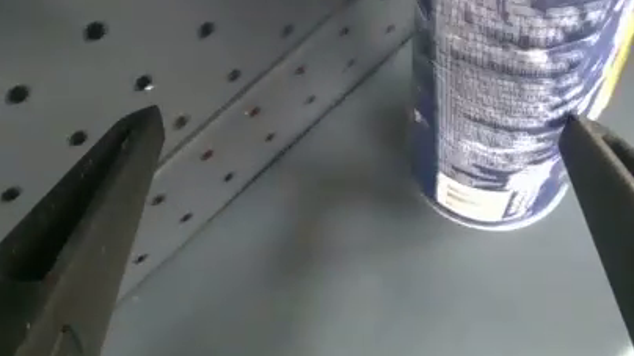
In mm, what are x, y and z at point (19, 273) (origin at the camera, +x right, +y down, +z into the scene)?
(-47, 15, 82)

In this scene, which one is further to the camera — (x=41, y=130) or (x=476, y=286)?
(x=476, y=286)

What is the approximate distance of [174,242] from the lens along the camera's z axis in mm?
217

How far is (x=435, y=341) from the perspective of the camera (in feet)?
0.65

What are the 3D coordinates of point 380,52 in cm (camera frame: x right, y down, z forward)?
(2.8, -5.6, 22.8)

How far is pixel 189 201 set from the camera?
205 mm

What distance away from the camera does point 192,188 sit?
200 millimetres

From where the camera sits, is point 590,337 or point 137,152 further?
point 590,337

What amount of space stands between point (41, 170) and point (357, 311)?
4.91 inches

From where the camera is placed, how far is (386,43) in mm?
226

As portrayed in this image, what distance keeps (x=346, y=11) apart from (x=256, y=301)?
0.394 ft

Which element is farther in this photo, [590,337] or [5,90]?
[590,337]

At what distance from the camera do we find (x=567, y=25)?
11.2 centimetres

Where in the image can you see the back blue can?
[526, 43]

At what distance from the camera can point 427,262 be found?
0.685 feet

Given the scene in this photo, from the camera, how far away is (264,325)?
20.9 centimetres

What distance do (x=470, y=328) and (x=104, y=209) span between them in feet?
0.49

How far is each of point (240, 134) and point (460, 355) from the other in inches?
4.64
